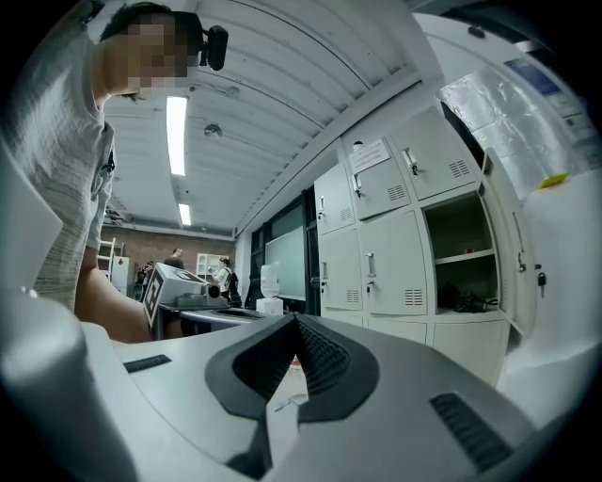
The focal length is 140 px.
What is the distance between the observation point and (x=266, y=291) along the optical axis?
5.887 ft

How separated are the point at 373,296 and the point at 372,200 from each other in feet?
1.45

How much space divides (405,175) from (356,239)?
36.9cm

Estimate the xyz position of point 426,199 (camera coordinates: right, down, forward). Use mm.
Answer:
(483, -165, 429)

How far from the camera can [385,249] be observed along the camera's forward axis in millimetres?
559

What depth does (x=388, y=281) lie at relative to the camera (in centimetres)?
53.3

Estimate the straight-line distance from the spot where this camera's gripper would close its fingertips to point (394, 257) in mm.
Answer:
575

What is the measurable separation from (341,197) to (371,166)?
0.23 metres

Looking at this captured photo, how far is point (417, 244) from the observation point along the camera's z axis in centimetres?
45.9

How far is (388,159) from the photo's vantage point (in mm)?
551

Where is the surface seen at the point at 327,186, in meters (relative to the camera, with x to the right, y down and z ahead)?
(0.175, -0.357, 0.878)

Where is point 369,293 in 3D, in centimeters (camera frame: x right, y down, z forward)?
(31.3, 23.4, 59.3)

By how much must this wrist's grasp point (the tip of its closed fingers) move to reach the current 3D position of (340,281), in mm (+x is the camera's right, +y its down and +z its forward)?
(216, 155, 621)

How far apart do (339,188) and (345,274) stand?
49.3 centimetres

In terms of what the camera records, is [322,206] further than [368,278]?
Yes

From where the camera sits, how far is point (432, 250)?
1.367 ft

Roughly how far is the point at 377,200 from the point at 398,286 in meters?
0.39

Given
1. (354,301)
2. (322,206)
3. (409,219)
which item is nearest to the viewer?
(409,219)

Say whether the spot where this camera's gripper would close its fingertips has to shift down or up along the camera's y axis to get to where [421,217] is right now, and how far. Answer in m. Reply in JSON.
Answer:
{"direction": "up", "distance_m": 0.146}

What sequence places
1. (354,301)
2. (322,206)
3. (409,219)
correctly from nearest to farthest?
(409,219) < (354,301) < (322,206)

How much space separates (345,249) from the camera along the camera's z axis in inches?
28.47

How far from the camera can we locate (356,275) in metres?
0.66

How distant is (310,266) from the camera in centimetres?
194.9

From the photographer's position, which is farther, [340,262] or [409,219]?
[340,262]

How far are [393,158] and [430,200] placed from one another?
0.865 feet

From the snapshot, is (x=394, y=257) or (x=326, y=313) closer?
(x=394, y=257)
